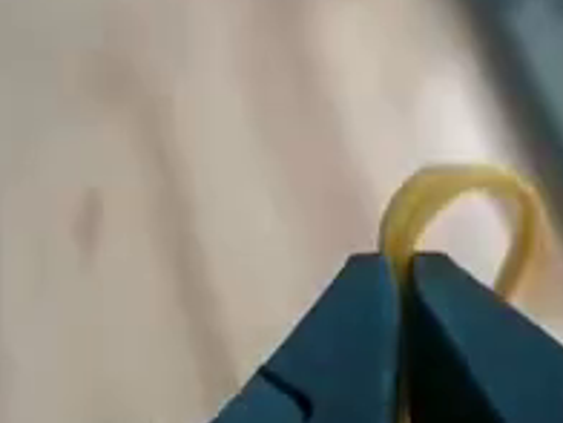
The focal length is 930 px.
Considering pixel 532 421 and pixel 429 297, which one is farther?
pixel 429 297

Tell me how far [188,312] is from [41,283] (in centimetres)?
6.7

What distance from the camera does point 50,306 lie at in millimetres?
420

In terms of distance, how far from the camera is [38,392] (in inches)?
15.75

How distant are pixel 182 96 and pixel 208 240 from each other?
83mm

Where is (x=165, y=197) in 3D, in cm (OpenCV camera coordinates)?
(-5.6, -0.8, 46.5)

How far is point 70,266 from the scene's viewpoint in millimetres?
432

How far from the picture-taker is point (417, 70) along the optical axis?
1.863ft

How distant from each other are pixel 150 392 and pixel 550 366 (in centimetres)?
35.6

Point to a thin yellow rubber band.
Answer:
(455, 220)

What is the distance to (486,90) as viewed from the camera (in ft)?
1.900

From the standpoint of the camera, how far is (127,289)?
0.436 meters

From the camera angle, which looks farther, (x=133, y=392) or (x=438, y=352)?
(x=133, y=392)

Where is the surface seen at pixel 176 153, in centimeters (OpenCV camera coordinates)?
(-5.3, -3.0, 47.8)

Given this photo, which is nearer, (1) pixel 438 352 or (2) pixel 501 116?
(1) pixel 438 352

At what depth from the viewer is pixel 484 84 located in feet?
1.911

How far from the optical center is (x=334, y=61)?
54.8cm

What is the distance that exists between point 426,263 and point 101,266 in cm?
34.9
